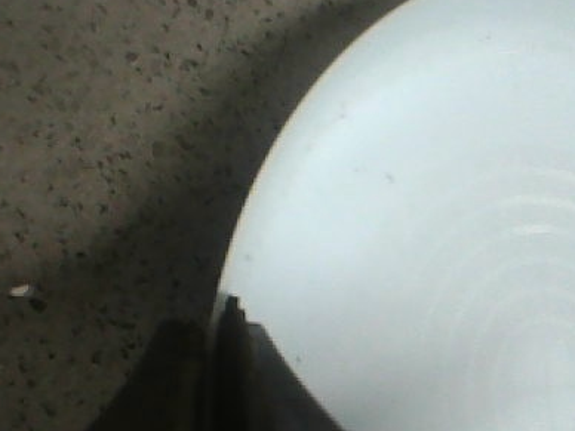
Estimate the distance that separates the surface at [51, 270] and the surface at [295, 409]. 84 mm.
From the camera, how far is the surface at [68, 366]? 155 mm.
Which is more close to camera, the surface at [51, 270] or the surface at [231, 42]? The surface at [51, 270].
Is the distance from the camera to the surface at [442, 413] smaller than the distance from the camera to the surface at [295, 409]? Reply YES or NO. NO.
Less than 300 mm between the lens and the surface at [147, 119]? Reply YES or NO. YES.
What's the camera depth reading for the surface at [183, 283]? 169 mm.
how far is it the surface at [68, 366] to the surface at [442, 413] 90 mm.
